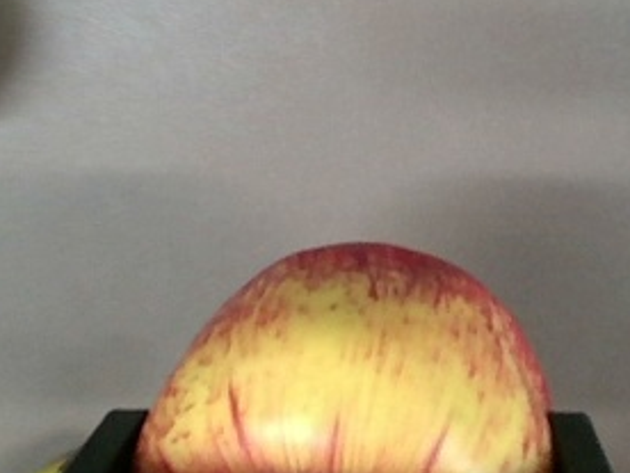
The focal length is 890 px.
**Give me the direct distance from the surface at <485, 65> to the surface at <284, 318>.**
14.9 centimeters.

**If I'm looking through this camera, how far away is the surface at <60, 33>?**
27.0 centimeters.

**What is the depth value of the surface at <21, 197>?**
28.3 centimeters.

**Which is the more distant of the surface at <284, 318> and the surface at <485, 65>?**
The surface at <485, 65>.

